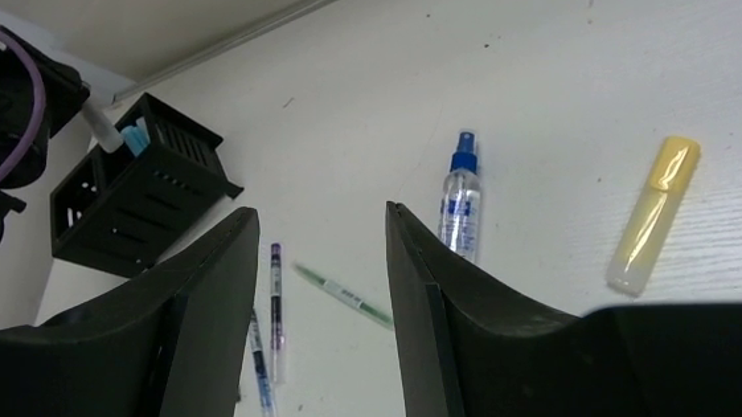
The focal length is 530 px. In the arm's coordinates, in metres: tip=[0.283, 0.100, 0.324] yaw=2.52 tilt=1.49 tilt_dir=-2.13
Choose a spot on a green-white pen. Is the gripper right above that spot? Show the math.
Green-white pen: pixel (351, 299)
Spot straight below the gripper: (586, 380)
Offset right in the picture ≈ -0.186 m
Offset up in the picture ≈ 0.090 m
Picture right, in the arm's axes = (cos(yaw), sin(yaw)) = (cos(2.52), sin(2.52)) = (-0.813, 0.582)
Picture up, in the arm's axes = (-sin(yaw), cos(yaw)) = (-0.582, -0.813)
Move = offset right × picture right + offset up × picture up = -0.186 × (-0.813, 0.582) + 0.090 × (-0.582, -0.813) = (0.099, -0.181) m
New position = tip + move = (0.283, 0.100) + (0.099, -0.181) = (0.382, -0.081) m
Distance to move = √(0.099² + (-0.181)²) = 0.206 m
Lined up (within 0.02 m)? 0.206 ≥ 0.02, so no
